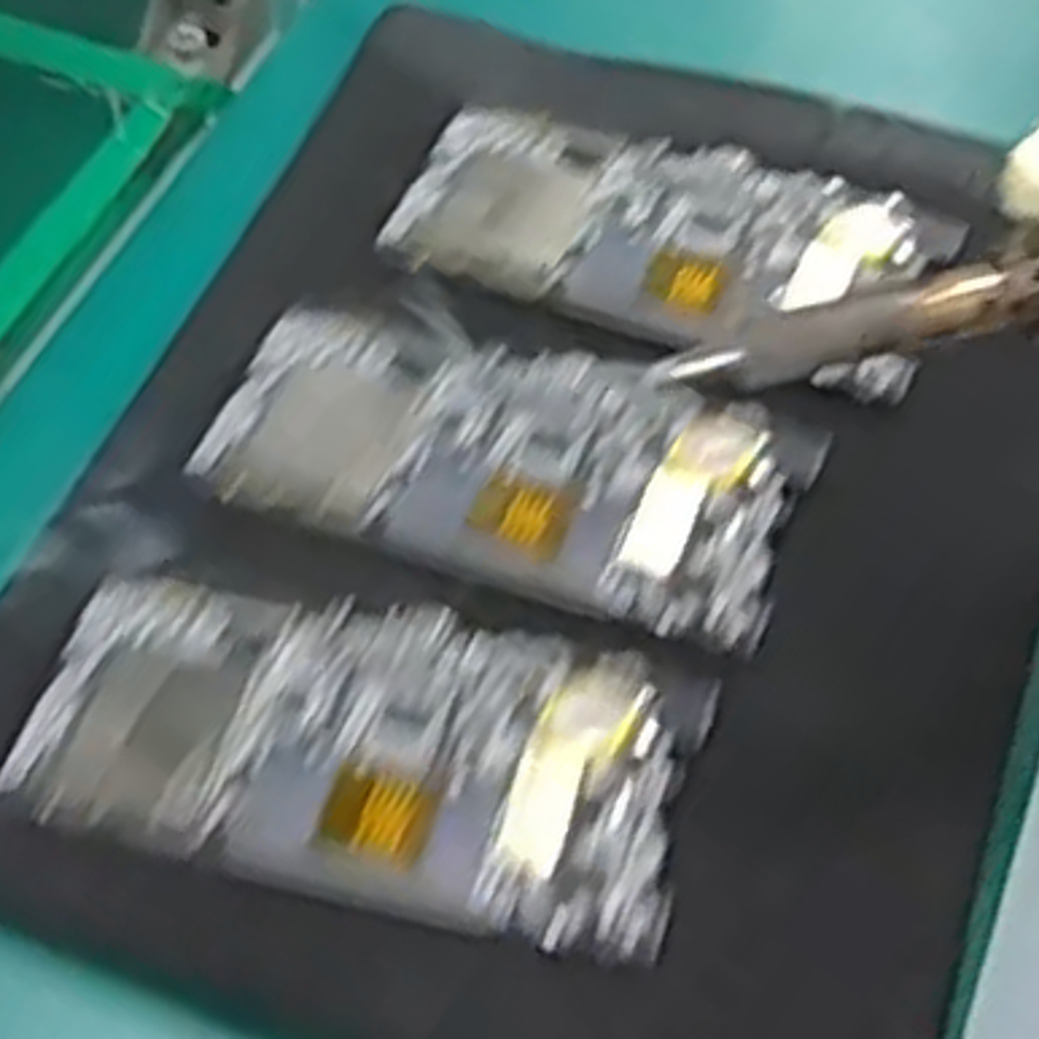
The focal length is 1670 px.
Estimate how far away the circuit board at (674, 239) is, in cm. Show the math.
Opposite edges: (450, 119), (952, 258)
Physical size ≈ 15.4 cm
Size in pixels = √((952 − 450)² + (258 − 119)²) = 521 px
Depth = focal length × physical size / size in pixels = 1670 × 15.4 / 521 = 49.4 cm
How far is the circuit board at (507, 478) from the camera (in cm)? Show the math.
Opposite edges: (224, 401), (773, 569)
Physical size ≈ 15.4 cm
Size in pixels = √((773 − 224)² + (569 − 401)²) = 574 px
Depth = focal length × physical size / size in pixels = 1670 × 15.4 / 574 = 44.8 cm
